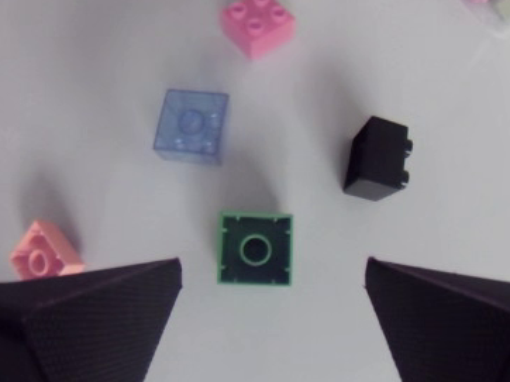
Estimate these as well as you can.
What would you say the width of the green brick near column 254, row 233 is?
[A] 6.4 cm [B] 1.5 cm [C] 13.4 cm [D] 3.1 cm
D
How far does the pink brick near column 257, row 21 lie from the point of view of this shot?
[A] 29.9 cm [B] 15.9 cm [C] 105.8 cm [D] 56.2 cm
B
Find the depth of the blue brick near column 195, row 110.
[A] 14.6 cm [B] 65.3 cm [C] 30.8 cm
A
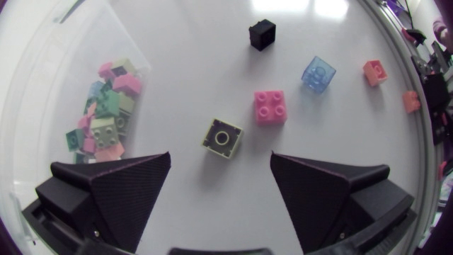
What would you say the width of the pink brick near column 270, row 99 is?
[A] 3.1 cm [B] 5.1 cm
A
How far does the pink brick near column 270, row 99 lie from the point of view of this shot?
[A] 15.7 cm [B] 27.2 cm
A
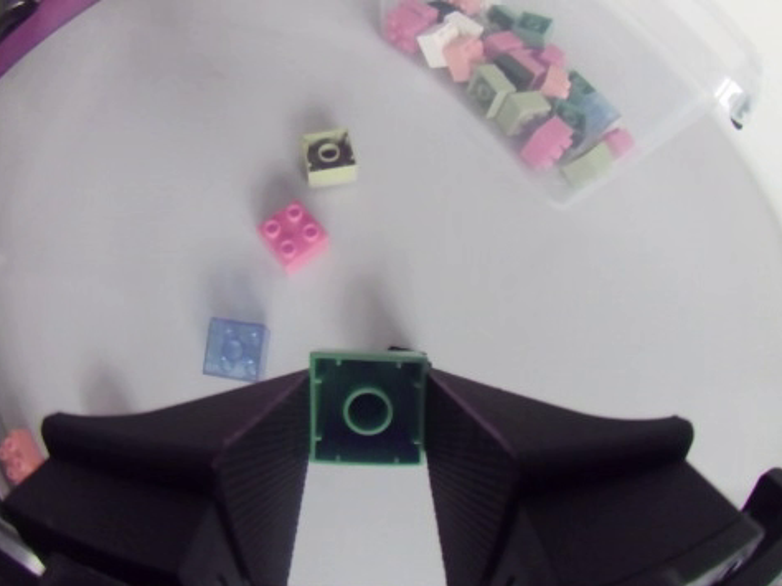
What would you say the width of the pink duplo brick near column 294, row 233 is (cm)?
3.0 cm
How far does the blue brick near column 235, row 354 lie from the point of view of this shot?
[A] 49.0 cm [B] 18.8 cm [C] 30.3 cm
B
